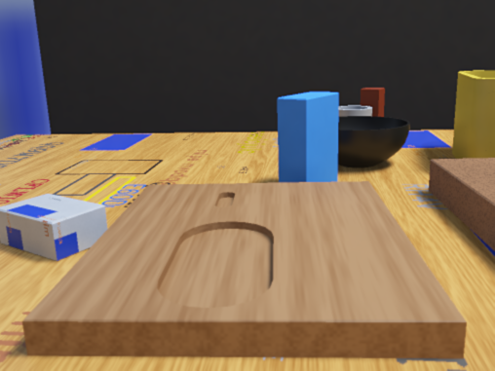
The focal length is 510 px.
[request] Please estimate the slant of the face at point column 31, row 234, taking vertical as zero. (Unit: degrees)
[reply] 0°
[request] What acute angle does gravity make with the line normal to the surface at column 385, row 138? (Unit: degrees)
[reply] 82°
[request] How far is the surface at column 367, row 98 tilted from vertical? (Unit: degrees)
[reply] 0°
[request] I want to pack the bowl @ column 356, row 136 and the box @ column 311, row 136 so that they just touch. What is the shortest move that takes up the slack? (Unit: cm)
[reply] 3 centimeters
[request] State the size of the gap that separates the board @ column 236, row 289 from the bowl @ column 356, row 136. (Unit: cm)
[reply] 7 centimeters
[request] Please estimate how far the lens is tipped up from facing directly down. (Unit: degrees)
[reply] 75°
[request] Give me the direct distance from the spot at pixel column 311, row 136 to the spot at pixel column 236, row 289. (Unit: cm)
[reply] 17 centimeters
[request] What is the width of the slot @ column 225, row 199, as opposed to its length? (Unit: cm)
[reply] 1 centimeter
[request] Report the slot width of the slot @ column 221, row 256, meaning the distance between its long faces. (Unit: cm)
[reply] 5 centimeters
